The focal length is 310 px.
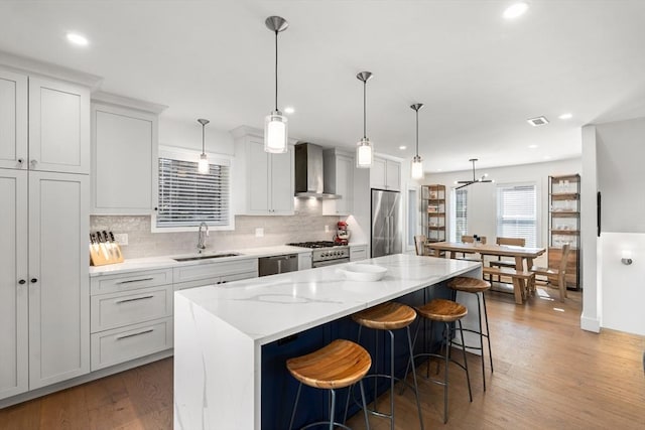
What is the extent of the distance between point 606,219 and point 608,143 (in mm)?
890

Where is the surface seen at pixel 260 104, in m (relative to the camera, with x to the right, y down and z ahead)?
(-0.60, -1.07, 3.01)

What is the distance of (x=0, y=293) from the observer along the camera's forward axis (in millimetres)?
2125

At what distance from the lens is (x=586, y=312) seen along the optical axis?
3.62 m

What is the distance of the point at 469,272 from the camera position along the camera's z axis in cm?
302

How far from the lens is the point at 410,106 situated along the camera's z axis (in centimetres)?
304

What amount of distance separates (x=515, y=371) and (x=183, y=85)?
3699mm

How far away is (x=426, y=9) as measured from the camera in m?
1.63

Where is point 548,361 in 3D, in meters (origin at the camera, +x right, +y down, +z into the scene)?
(2.07, 1.34, 2.84)

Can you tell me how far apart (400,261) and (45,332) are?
293 cm

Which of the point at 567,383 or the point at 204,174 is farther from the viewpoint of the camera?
the point at 204,174

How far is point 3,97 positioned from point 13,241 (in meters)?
1.00

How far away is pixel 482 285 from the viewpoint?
2.62 meters

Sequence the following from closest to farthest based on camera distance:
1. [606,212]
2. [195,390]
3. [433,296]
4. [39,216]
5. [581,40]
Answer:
[195,390], [581,40], [39,216], [433,296], [606,212]

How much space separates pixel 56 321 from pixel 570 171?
25.9 ft

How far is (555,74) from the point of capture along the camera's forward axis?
235cm

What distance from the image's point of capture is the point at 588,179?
11.8 ft

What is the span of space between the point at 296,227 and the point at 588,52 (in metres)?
3.68

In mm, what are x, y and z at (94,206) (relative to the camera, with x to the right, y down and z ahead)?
(-2004, -71, 2725)

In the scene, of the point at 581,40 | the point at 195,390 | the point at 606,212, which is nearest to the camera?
the point at 195,390

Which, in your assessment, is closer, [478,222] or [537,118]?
[537,118]

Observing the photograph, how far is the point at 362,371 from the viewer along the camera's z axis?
1.37m

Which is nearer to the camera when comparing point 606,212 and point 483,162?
point 606,212
